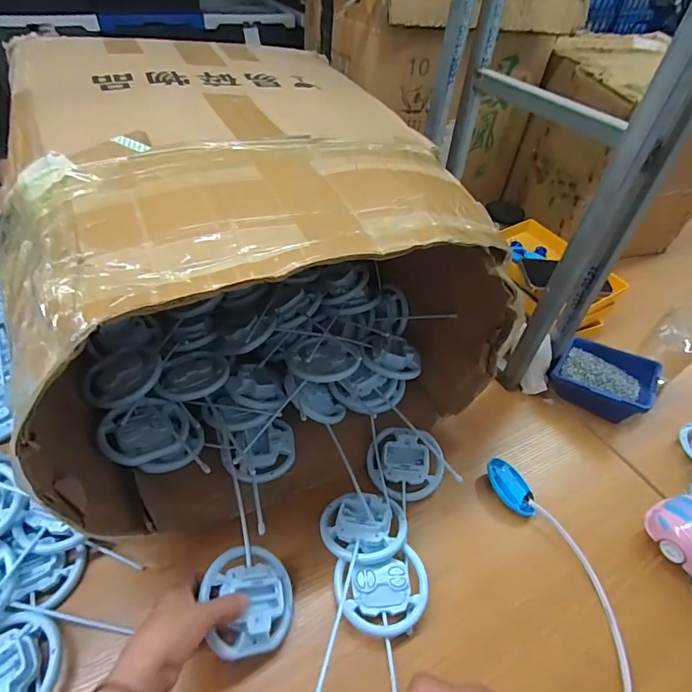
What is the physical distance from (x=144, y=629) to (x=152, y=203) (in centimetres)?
35.6

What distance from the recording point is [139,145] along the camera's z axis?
40.6 centimetres

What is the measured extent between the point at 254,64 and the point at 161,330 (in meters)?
0.407

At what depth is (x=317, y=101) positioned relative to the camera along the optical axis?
54.9 cm

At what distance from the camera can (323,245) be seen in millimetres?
338

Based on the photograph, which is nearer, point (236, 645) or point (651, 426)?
point (236, 645)

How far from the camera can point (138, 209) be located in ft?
1.160

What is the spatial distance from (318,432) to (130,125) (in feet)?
1.396

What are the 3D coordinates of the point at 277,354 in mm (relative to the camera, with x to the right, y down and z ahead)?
(-105, 13, 678)

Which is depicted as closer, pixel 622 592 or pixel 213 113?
pixel 213 113

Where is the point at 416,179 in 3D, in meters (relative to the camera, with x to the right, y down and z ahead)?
(0.070, -0.166, 0.439)

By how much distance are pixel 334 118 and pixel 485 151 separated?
491 millimetres

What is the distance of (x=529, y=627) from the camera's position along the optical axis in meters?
0.498

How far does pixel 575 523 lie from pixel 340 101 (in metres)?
0.634

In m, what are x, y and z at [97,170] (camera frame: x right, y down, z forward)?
(-0.214, -0.151, 0.379)

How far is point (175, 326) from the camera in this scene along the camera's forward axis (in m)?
0.695

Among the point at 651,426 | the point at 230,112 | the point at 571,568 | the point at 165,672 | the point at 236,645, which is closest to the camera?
the point at 165,672

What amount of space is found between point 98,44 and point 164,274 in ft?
1.597

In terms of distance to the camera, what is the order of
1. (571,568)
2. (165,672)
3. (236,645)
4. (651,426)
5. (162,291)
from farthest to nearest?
1. (651,426)
2. (571,568)
3. (236,645)
4. (165,672)
5. (162,291)

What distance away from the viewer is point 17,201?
1.236ft

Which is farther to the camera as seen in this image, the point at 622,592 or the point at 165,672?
the point at 622,592

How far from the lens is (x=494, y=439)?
0.665 meters

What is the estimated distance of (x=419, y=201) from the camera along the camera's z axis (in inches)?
15.92
